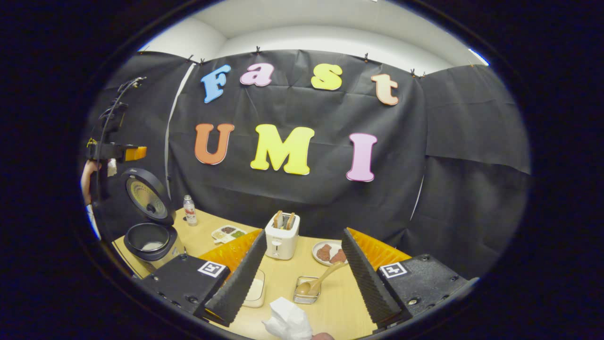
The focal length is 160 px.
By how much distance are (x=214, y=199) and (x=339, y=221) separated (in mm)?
852

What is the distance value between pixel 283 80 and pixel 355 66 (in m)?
0.533

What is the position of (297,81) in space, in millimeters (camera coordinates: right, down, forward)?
(-47, -686, 856)

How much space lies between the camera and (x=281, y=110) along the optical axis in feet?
2.924

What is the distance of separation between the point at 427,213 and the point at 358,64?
1.242 m

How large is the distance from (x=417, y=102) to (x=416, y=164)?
523mm

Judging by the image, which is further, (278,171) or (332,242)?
(278,171)

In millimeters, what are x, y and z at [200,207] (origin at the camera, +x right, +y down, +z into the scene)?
(-770, 289, 928)

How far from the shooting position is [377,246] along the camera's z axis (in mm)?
99

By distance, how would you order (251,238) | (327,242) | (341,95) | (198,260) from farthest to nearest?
(341,95) > (327,242) > (251,238) > (198,260)

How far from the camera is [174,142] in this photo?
843mm

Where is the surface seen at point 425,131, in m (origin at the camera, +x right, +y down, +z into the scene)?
(0.834, -0.321, 0.777)

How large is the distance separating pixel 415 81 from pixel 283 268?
1579 mm

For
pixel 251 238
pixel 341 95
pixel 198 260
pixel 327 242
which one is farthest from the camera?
pixel 341 95

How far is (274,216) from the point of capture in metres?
0.646

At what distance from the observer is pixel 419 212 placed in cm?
76.8

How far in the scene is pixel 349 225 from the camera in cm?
89.2

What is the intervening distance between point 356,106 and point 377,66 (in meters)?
0.492

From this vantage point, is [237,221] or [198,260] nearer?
[198,260]

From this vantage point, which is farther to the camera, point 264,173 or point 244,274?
point 264,173

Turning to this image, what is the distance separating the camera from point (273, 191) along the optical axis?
36.13 inches

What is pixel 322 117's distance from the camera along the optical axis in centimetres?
88.1

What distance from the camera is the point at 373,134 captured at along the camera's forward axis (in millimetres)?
838
